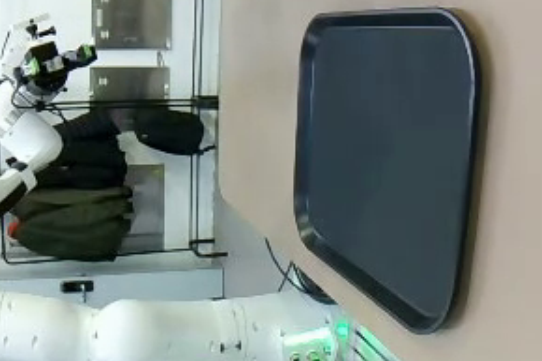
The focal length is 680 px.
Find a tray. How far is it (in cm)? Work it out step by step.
Location: (387, 152)
Edge pixels: (379, 303), (394, 10)
Apparent size = √((394 − 379)² + (303 − 10)²) = 293 px
True size ≈ 26.5 cm
Distance from the camera = focal length × true size ÷ apparent size = 680 × 26.5 ÷ 293 = 61.5 cm
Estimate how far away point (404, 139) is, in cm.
57.3
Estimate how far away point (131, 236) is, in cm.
454.5
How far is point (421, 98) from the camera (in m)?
0.543
